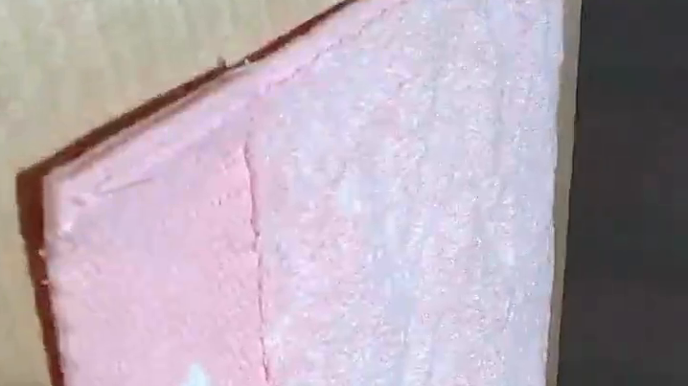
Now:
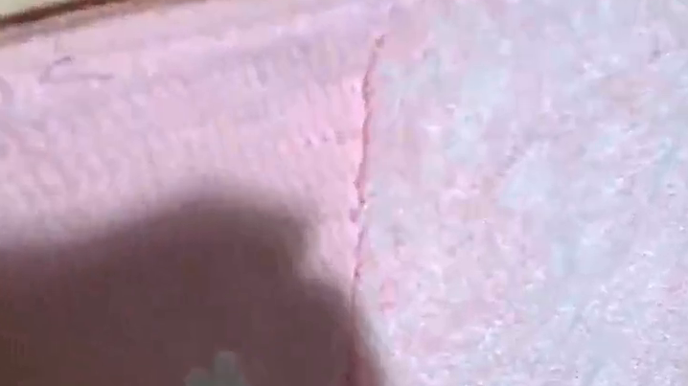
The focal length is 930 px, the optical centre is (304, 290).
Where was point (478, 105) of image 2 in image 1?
[309, 148]
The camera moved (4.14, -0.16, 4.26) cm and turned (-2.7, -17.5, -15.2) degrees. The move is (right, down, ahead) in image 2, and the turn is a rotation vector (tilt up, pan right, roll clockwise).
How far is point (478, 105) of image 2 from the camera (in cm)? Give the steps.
Same point in image 1: (309, 148)
Lens distortion: small
Without the rotation = (309, 148) rotated by (2.7, 17.5, 15.2) degrees = (647, 140)
Parallax in x = 647 - 478 = 169 px
Pixels from centre = 647 - 304 = 343 px
Depth = (focal length * move right - pixels from centre * move ahead) / parallax = (930 * 4.14 - 343 * 4.26) / 169 = (3850.2 - 1461.18) / 169 = 2389.02 / 169 = 14.1 cm
